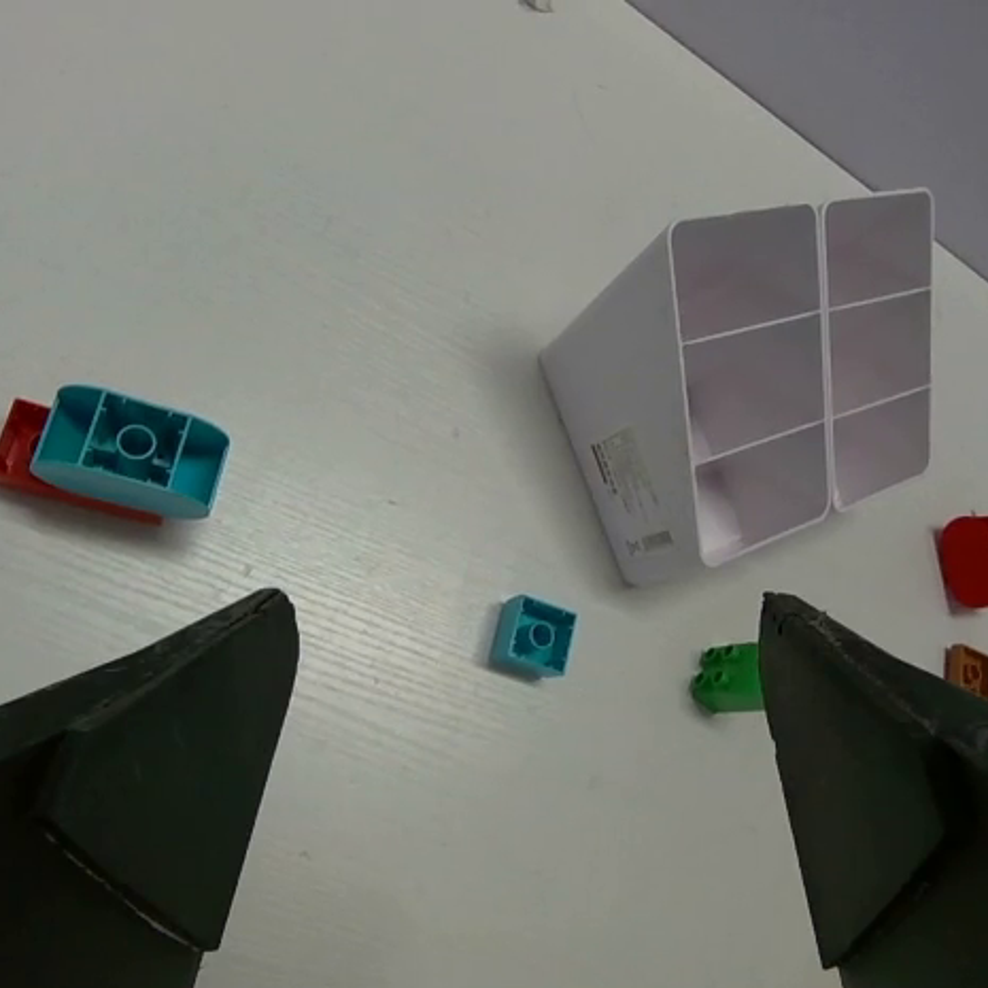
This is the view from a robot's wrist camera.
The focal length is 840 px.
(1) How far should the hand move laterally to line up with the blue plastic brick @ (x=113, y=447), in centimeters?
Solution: 15.9 cm left
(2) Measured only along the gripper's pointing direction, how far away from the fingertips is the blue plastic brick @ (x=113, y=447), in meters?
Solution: About 0.133 m
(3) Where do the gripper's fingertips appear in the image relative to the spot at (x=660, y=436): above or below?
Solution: Below
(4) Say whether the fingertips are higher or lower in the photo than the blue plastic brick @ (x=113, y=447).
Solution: Lower
